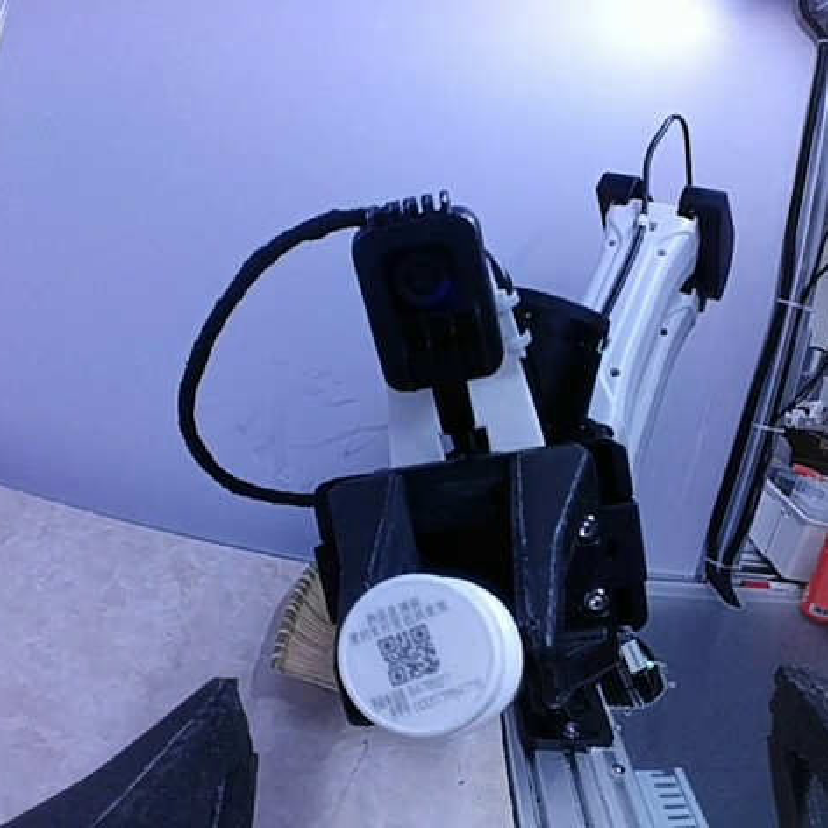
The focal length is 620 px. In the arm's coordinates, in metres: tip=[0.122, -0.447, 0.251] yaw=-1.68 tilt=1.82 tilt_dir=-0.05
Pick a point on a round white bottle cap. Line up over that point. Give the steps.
Round white bottle cap: at (427, 644)
Where the gripper would land: (509, 714)
Error right in the image: about -0.014 m
Error up in the image: about -0.006 m (measured parallel to the ground, though from here the point appears above the landing spot)
Image right, in the arm's axes = (cos(yaw), sin(yaw)) = (cos(-1.68), sin(-1.68)) = (-0.109, -0.994)
Image up, in the arm's axes = (-sin(yaw), cos(yaw)) = (0.994, -0.109)
Move = error right * image right + error up * image up = -0.014 * (-0.109, -0.994) + (-0.006) * (0.994, -0.109) = (-0.004, 0.015) m
Target = tip + move = (0.122, -0.447) + (-0.004, 0.015) = (0.118, -0.432) m
Length of the move = sqrt((-0.004)^2 + 0.015^2) = 0.016 m
Lined up before moving (within 0.02 m)? 0.016 < 0.02, so yes
